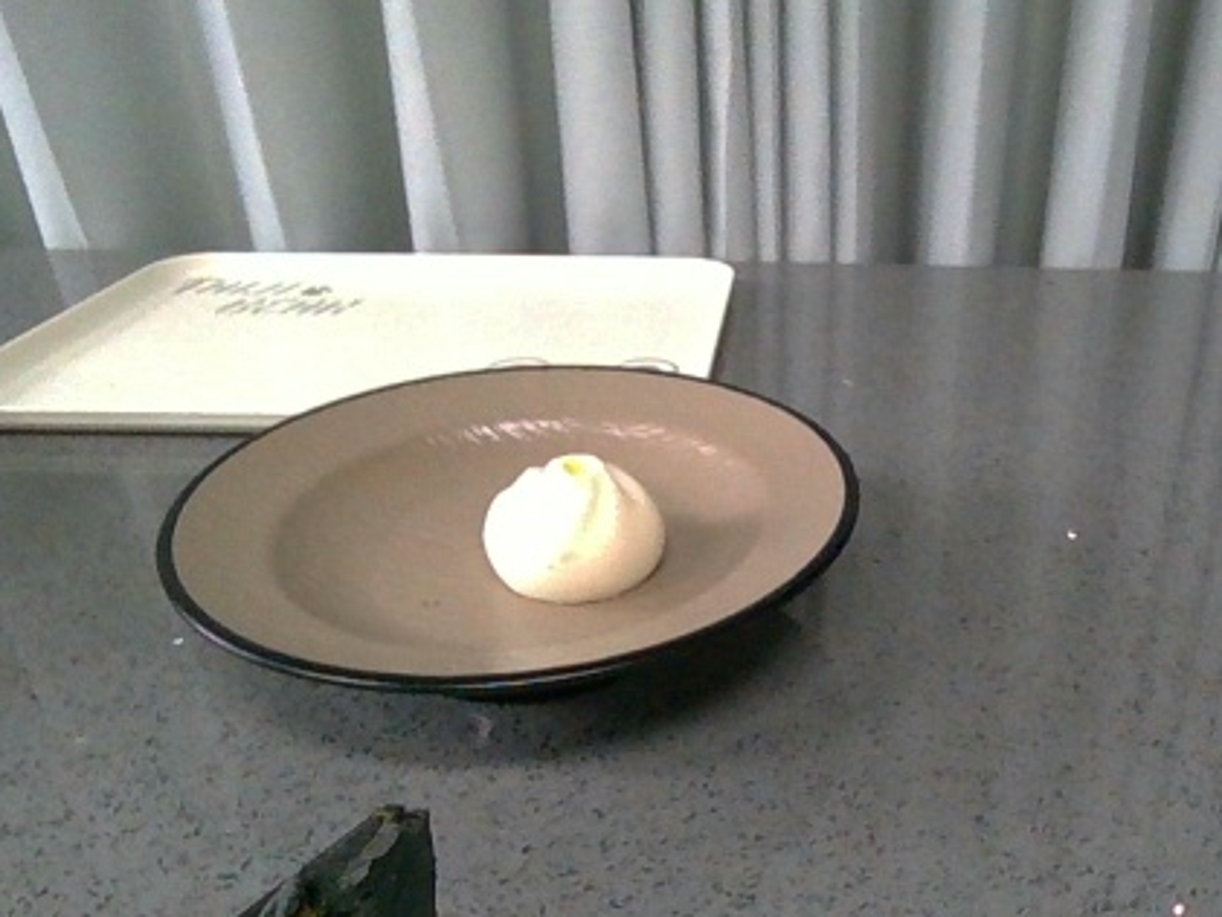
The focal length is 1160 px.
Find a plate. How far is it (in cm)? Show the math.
Location: (323, 552)
Endpoints: (157, 560), (858, 506)
Apparent size = √((858 − 157)² + (560 − 506)²) = 703 px
Real size ≈ 21.4 cm
Depth = focal length × real size ÷ apparent size = 1160 × 21.4 ÷ 703 = 35.3 cm
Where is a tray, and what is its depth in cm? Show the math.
Location: (207, 343)
Endpoints: (13, 342), (715, 342)
Apparent size = 715 − 13 = 702 px
Real size ≈ 37.5 cm
Depth = focal length × real size ÷ apparent size = 1160 × 37.5 ÷ 702 = 62.0 cm
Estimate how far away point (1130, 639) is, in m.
0.397
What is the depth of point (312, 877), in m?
0.088
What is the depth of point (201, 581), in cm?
33.4
